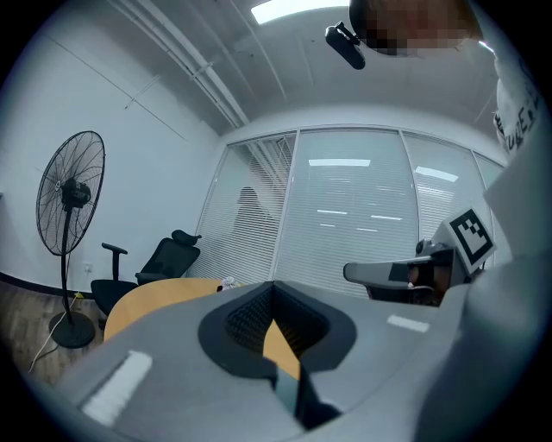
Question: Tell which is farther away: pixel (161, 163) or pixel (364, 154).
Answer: pixel (161, 163)

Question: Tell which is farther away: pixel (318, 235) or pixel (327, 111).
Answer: pixel (327, 111)

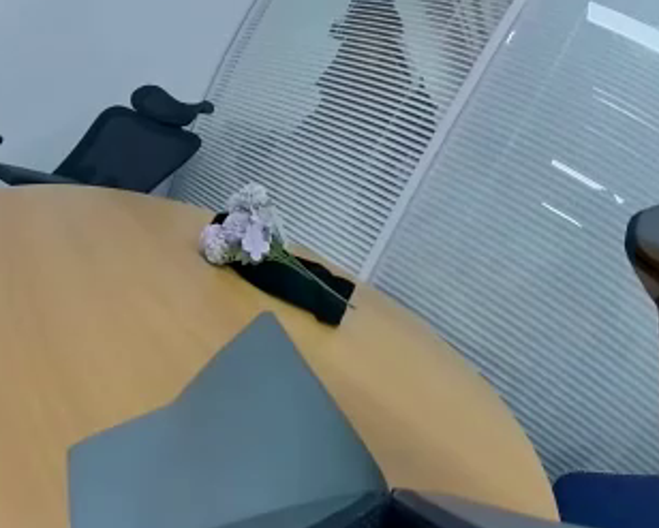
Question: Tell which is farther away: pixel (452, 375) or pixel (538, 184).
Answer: pixel (538, 184)

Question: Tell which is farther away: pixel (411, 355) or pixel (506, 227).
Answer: pixel (506, 227)

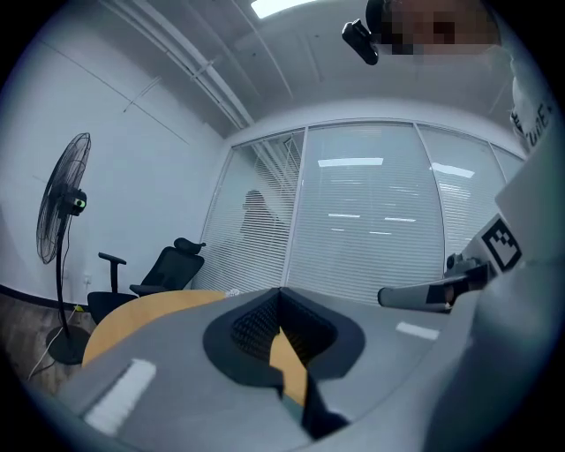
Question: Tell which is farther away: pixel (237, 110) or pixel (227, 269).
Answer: pixel (237, 110)

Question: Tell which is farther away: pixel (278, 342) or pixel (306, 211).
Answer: pixel (306, 211)

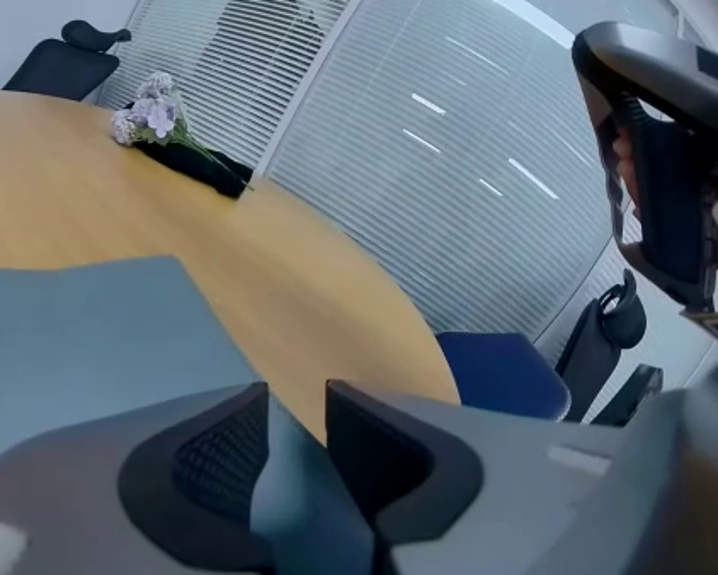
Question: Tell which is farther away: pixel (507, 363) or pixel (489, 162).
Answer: pixel (489, 162)

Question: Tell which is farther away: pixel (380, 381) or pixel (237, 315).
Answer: pixel (380, 381)

